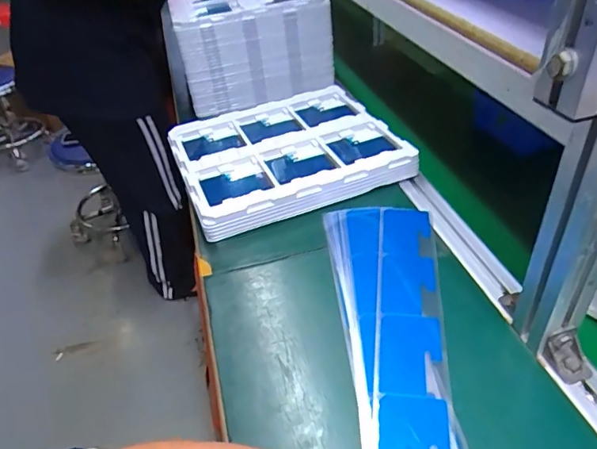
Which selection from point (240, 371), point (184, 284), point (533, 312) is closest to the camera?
point (533, 312)

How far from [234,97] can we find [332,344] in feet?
1.845

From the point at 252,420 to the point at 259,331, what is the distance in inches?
3.81

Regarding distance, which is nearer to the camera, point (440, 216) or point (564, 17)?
point (564, 17)

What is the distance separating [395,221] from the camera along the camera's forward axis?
0.605 m

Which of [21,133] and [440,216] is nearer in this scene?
[440,216]

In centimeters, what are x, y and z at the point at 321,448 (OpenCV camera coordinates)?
(1.9, 19.1, 39.8)

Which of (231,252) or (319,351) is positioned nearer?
(319,351)

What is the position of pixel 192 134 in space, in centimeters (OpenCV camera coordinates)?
(-17.5, -14.9, 77.2)

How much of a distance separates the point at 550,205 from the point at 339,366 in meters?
0.234

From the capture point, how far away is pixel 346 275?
542 millimetres

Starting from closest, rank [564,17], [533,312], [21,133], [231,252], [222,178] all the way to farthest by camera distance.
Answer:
[564,17]
[533,312]
[231,252]
[222,178]
[21,133]

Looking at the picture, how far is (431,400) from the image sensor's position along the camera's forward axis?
0.414m

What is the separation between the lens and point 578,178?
13.47 inches

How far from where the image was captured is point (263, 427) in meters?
0.419

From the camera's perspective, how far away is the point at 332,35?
2.631 ft

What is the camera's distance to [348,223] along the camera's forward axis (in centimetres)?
61.9

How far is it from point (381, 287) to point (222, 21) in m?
0.514

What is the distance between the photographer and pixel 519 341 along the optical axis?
468 millimetres

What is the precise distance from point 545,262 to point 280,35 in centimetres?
57.3

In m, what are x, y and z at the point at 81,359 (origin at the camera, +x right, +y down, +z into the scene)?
(-0.644, 0.400, 1.382)

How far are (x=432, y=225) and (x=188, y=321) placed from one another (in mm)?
1028

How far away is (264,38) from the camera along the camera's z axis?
782mm
